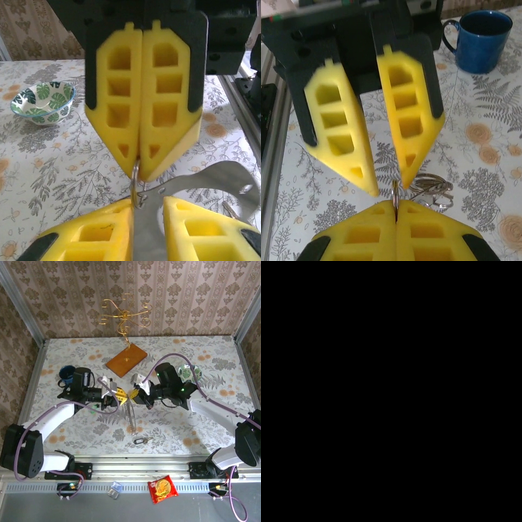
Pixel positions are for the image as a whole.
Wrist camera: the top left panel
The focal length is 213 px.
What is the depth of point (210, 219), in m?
0.072
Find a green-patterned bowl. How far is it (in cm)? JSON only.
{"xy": [43, 101], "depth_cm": 46.4}
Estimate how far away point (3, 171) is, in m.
0.350
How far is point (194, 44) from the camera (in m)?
0.082
